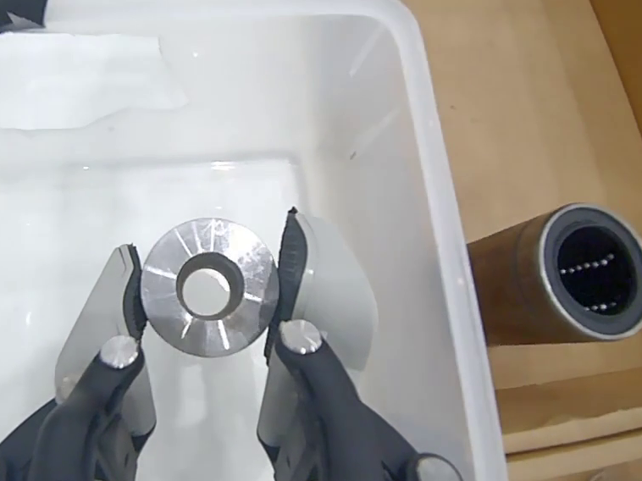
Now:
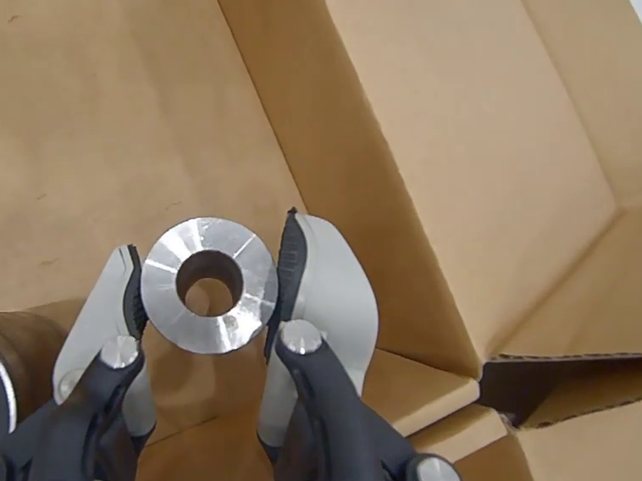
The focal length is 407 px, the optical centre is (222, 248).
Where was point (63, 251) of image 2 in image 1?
[515, 220]
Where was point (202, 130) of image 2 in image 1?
[611, 163]
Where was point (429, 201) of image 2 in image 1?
out of view
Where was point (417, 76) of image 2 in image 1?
out of view
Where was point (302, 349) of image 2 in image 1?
on the gripper
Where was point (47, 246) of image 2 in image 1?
[504, 212]
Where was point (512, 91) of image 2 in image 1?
out of view
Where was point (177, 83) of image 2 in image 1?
[596, 125]
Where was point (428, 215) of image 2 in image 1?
out of view
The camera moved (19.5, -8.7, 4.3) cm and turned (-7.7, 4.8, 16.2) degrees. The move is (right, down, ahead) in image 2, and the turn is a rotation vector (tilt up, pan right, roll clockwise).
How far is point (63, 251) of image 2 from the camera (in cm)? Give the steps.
Same point in image 1: (515, 220)
Lens distortion: too large to triangulate
Estimated depth: about 17.4 cm
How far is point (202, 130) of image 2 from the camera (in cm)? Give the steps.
Same point in image 1: (611, 163)
Lens distortion: too large to triangulate
Estimated depth: about 18.5 cm
